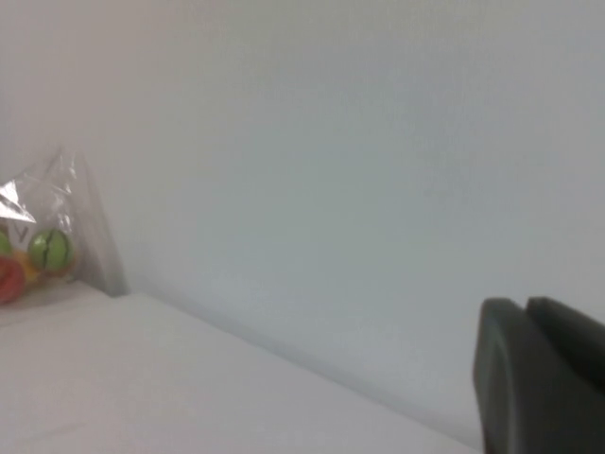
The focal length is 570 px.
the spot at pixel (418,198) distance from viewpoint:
60.5 centimetres.
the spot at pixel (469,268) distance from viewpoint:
58.1 centimetres.
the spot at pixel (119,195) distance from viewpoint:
101.0 centimetres.
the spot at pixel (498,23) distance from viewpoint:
51.7 centimetres.
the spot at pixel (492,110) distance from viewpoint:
53.4 centimetres.
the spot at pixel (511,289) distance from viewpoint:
55.5 centimetres.
